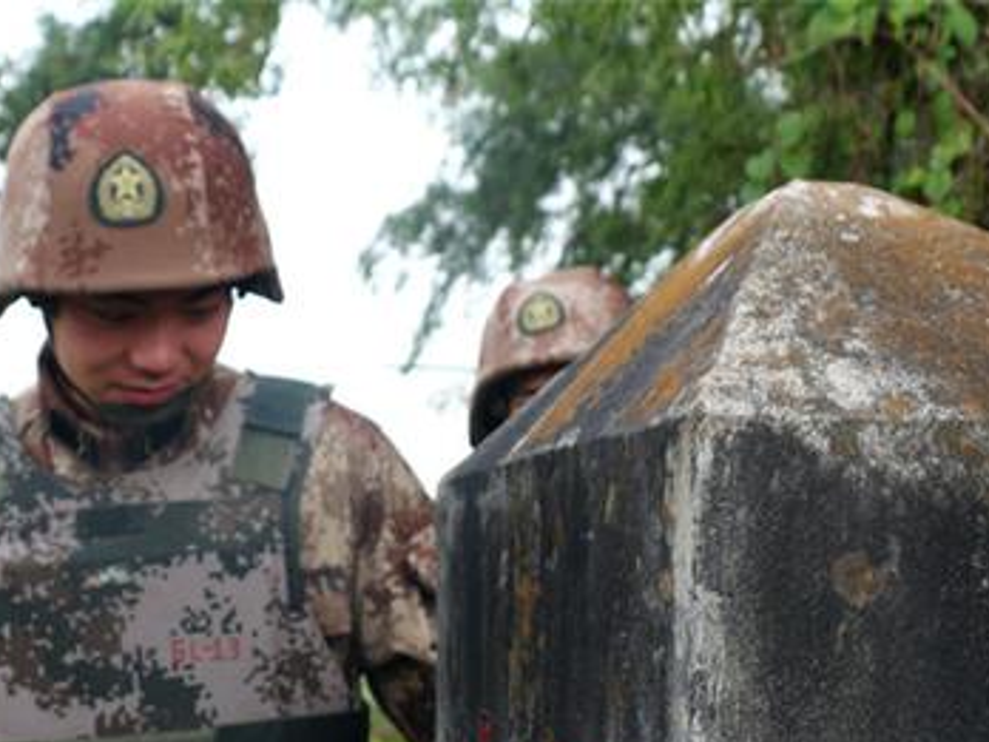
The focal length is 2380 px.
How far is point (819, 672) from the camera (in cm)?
125.0
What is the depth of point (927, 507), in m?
1.25
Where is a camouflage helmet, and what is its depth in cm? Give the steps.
Position in the image: (129, 197)
Edges: (1, 206), (254, 194)
Span in pixels = sqrt((254 - 1)^2 + (206 - 194)^2) = 253 px
True span ≈ 22.7 cm
Distance from the camera = focal length * true span / span in pixels = 2380 * 22.7 / 253 = 213.5 cm
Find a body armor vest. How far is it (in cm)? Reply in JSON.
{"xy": [140, 646], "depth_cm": 208.5}
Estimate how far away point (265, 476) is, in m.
2.10
